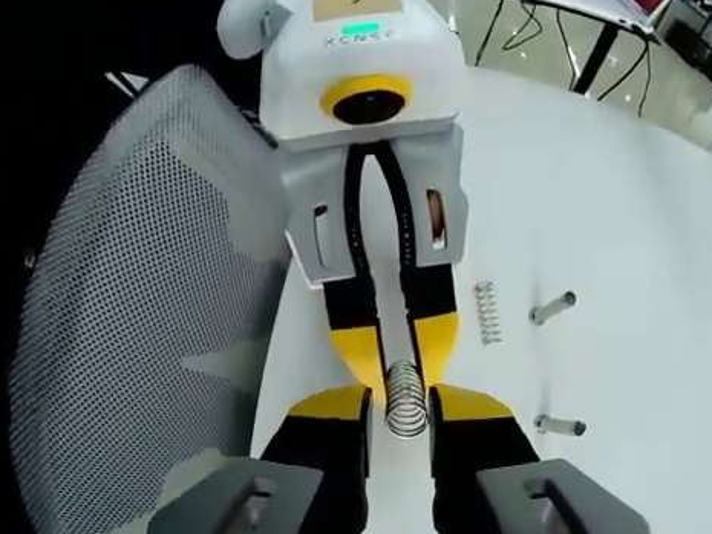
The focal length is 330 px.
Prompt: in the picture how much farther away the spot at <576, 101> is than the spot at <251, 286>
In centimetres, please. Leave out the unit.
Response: 8

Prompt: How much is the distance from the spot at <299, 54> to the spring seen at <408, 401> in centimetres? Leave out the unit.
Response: 12

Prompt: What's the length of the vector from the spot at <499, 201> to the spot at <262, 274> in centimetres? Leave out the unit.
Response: 24

